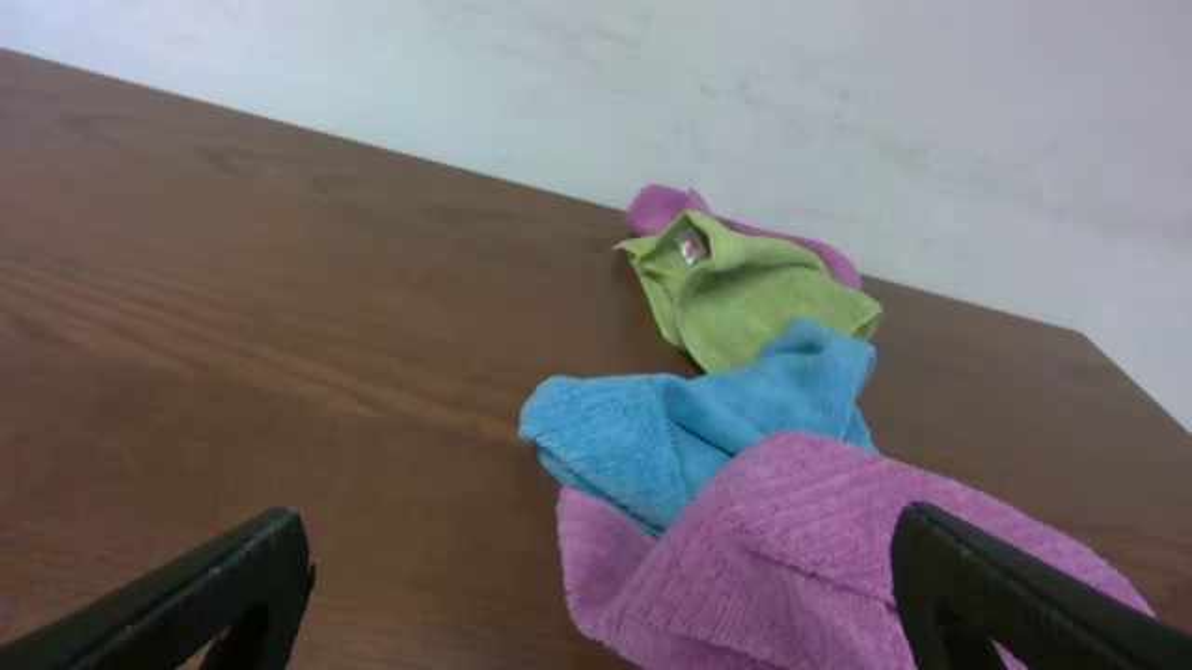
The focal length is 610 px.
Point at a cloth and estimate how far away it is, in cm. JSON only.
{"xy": [636, 436], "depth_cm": 28.5}
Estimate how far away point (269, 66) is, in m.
0.59
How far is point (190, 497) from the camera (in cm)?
25.9
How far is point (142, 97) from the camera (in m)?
0.56
